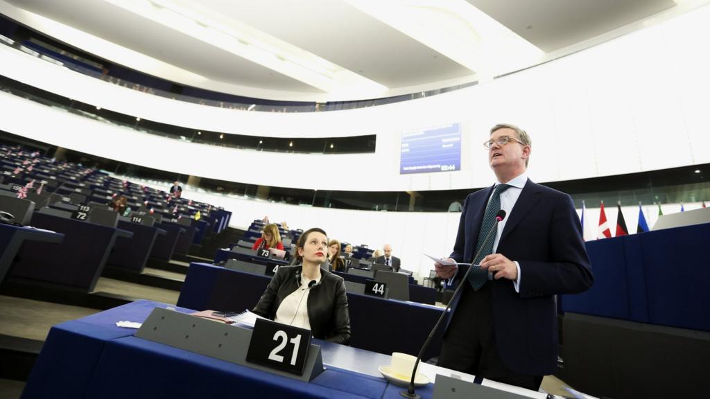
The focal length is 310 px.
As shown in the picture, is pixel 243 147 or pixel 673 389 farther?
pixel 243 147

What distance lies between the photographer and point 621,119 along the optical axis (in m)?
6.76

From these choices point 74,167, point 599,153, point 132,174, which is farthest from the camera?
point 132,174

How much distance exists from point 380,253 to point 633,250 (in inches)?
256

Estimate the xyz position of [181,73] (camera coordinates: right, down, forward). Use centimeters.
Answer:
(-932, -675, 1681)

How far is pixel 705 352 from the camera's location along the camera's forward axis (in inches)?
73.9

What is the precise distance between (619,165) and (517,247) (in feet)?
24.5

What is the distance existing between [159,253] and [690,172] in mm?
9577

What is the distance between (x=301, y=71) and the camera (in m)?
14.2

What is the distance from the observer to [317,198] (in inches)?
535

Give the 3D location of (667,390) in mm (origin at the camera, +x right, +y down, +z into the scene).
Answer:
(2043, 1249, 2049)

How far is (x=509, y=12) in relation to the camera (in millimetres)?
7789

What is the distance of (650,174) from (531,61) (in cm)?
495

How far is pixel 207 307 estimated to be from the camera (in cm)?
278

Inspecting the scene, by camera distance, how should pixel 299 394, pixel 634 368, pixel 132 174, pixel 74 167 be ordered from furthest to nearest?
pixel 132 174 → pixel 74 167 → pixel 634 368 → pixel 299 394

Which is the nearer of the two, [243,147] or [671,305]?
[671,305]

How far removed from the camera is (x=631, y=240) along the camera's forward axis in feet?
8.32

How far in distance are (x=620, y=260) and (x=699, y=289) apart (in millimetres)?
741

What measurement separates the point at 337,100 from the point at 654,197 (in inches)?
478

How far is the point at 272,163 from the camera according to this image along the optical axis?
14.8m

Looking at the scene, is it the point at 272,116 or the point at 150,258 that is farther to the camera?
the point at 272,116

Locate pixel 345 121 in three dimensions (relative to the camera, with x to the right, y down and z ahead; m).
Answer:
(-0.41, -3.45, 13.88)

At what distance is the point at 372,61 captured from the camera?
1141cm
